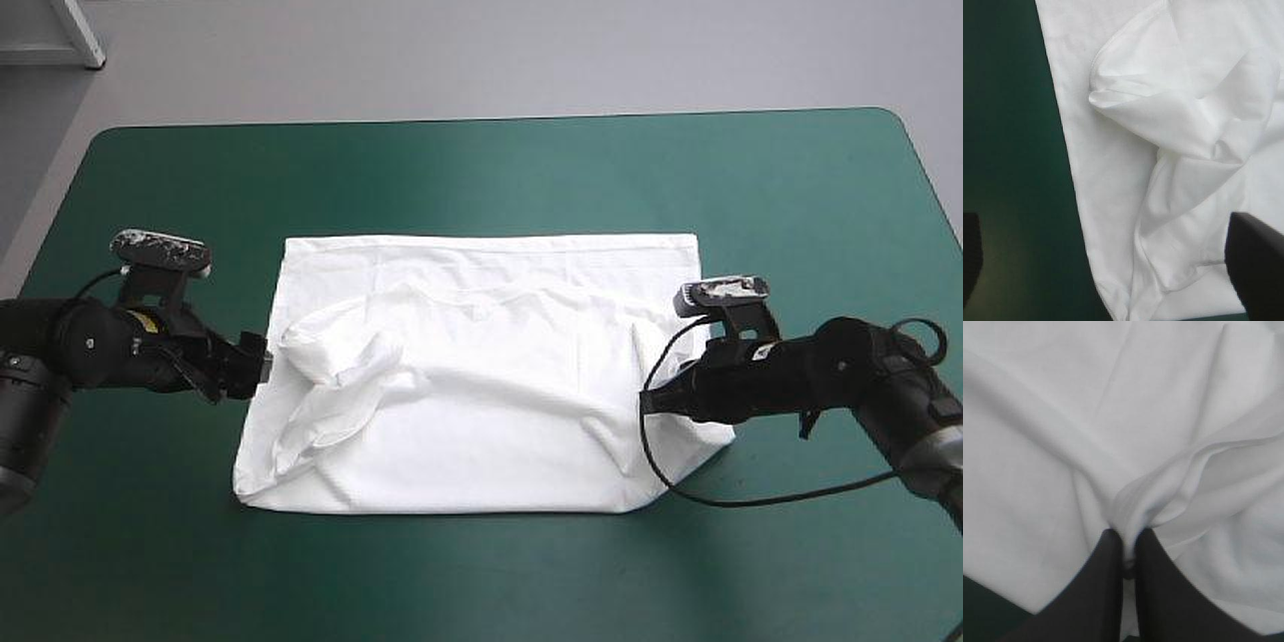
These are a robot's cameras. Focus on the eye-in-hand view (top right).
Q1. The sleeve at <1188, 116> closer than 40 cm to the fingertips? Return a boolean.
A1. True

